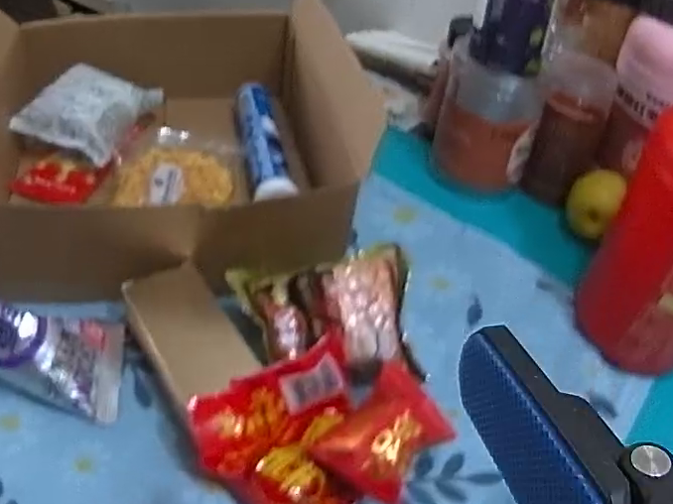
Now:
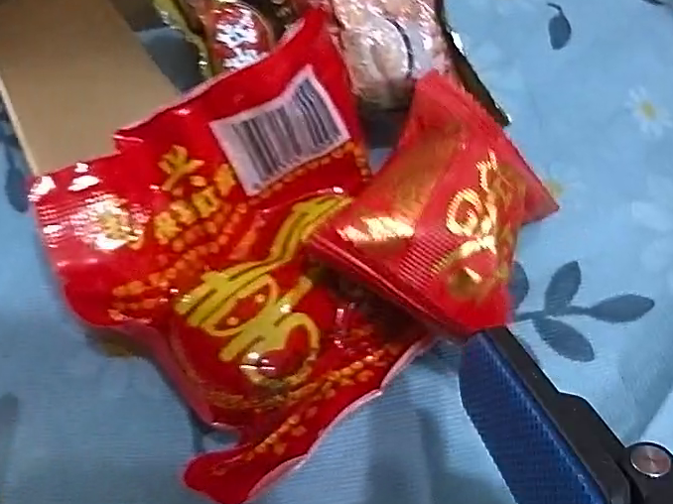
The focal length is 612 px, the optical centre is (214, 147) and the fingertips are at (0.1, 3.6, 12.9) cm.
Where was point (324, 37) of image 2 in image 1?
[335, 337]
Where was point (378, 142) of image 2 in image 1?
[358, 386]
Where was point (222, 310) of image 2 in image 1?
[280, 466]
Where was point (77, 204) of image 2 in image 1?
[211, 413]
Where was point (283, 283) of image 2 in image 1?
[308, 456]
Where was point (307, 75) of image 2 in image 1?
[326, 358]
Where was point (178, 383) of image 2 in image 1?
[250, 503]
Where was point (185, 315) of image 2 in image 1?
[261, 467]
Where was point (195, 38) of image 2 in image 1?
[260, 319]
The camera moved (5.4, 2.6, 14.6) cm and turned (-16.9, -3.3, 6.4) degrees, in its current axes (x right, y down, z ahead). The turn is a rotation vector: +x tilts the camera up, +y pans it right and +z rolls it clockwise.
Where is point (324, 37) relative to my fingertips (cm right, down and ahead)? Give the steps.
Match in image 1: (335, 337)
Lens distortion: too large to triangulate
Depth: about 14.6 cm
Right of the camera = (x - centre x) * depth / focal length = (324 - 214) * 14.6 / 612 = 2.6 cm
Down from the camera = (y - centre y) * depth / focal length = (37 - 147) * 14.6 / 612 = -2.6 cm
Offset = (right, down, depth) - fingertips = (2.6, -2.6, 14.6) - (0.1, 3.6, 12.9) = (2.5, -6.2, 1.7) cm
If I closed now, would that point be between the fingertips? no
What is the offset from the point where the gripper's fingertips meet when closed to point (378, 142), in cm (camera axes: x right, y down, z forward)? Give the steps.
Match in image 1: (358, 386)
Lens distortion: too large to triangulate
Depth: about 17.3 cm
Right of the camera: about 4.8 cm
Down from the camera: about -0.1 cm
Offset = (right, down, depth) - fingertips = (4.8, -0.1, 17.3) - (0.1, 3.6, 12.9) = (4.7, -3.7, 4.4) cm
If I closed now, would that point be between the fingertips? no
